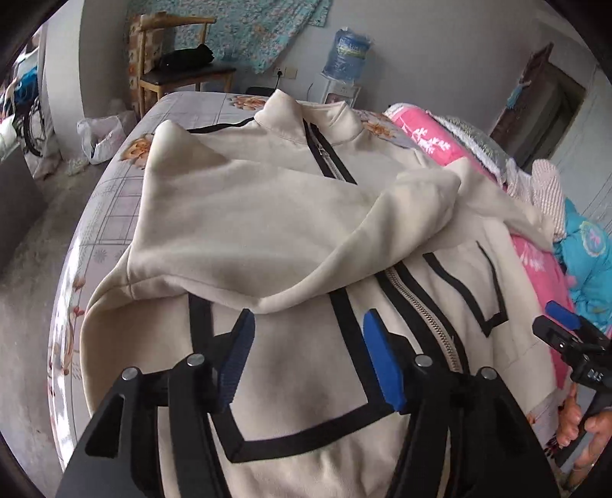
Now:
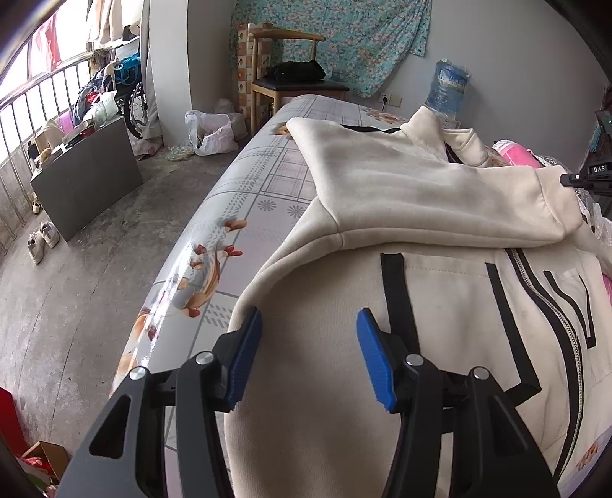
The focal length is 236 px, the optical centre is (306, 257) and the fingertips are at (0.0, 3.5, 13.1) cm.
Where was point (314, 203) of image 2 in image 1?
[126, 251]
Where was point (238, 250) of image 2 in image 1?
[82, 309]
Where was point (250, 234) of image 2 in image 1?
[87, 291]
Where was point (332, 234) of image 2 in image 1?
[122, 286]
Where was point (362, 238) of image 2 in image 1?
[150, 289]
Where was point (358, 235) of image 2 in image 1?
[146, 286]
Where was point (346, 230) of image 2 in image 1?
[135, 282]
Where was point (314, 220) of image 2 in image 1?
[110, 273]
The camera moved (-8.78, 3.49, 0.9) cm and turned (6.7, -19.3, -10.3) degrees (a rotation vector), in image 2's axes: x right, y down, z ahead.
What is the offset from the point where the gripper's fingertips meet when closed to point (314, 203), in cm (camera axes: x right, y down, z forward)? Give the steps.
Same point in image 1: (126, 251)
Lens distortion: too large to triangulate
Depth by eye ~ 16.3 cm
Right of the camera = (x - centre x) * depth / focal length = (314 - 306) * 16.3 / 236 = 0.6 cm
Down from the camera = (y - centre y) * depth / focal length = (203 - 257) * 16.3 / 236 = -3.7 cm
From the fingertips = (right, down, depth) - fingertips = (0.6, -3.7, 16.3) - (0.0, 3.5, 13.1) = (0.6, -7.2, 3.2) cm
Between the fingers? no
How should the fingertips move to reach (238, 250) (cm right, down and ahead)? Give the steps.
Same point in image 1: (82, 309)
Lens distortion: too large to triangulate
Depth by eye ~ 15.7 cm
Right of the camera = (x - centre x) * depth / focal length = (238 - 306) * 15.7 / 236 = -4.5 cm
Down from the camera = (y - centre y) * depth / focal length = (250 - 257) * 15.7 / 236 = -0.5 cm
From the fingertips = (right, down, depth) - fingertips = (-4.5, -0.5, 15.7) - (0.0, 3.5, 13.1) = (-4.5, -4.0, 2.6) cm
Between the fingers? no
